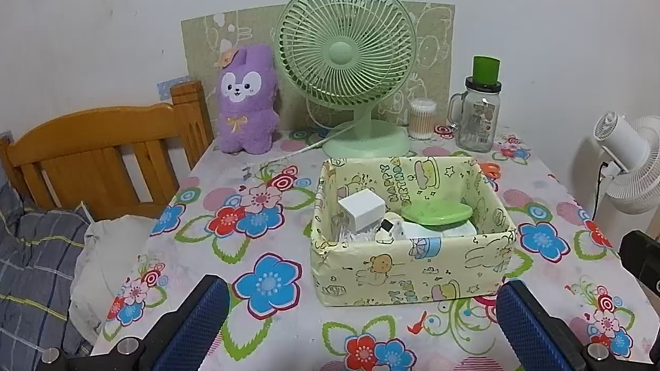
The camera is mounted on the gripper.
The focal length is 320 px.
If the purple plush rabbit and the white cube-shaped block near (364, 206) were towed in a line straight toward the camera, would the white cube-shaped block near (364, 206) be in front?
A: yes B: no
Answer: A: yes
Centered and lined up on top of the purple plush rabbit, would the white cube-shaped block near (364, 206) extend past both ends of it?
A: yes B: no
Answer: B: no
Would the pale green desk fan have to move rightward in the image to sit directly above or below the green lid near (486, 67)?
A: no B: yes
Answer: B: yes
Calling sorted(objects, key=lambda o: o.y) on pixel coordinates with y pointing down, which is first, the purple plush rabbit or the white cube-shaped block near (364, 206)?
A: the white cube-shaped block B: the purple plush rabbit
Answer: B: the purple plush rabbit
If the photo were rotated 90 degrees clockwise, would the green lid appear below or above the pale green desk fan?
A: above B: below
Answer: B: below
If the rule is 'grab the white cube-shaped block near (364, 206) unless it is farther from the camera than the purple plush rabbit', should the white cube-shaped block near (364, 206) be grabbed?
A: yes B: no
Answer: A: yes
